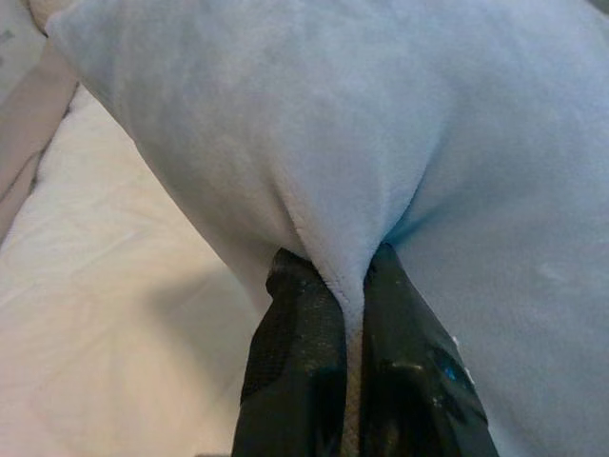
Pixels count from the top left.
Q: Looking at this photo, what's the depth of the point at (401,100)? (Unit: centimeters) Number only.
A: 9.0
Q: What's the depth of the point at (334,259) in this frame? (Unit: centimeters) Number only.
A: 7.1
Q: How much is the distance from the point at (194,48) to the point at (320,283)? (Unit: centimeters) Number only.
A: 8.8
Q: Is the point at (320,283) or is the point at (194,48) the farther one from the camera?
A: point at (194,48)
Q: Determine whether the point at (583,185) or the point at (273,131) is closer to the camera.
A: point at (273,131)
